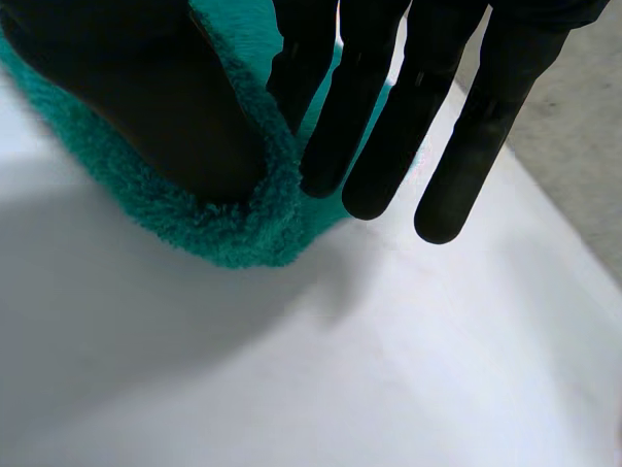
The estimated depth of pixel 207,355 from the camera is 11.9 cm.
The camera sees pixel 356,290 at a depth of 17.8 cm.
The depth at pixel 388,140 is 13.0 cm.
In this image, the depth of pixel 531,69 is roughly 10.5 cm.
